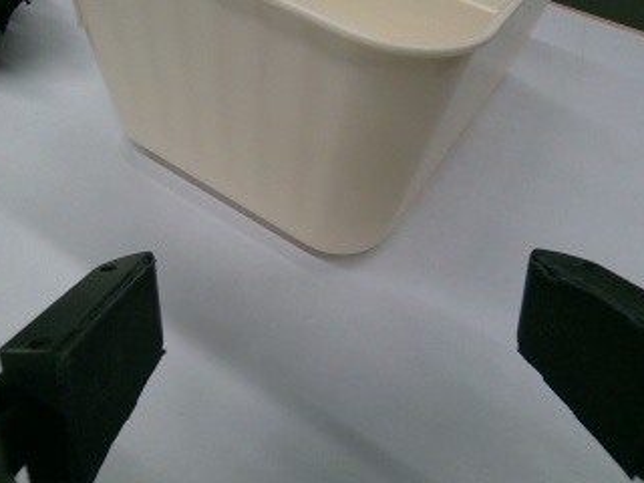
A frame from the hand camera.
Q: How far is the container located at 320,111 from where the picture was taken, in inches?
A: Maybe 4.6 in.
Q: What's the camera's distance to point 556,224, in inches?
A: 8.1 in or so.
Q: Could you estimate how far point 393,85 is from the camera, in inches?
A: Around 4.2 in.
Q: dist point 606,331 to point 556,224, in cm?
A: Close to 14.8 cm.
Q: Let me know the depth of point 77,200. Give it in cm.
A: Roughly 16.9 cm.
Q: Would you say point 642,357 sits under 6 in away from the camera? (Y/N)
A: Y
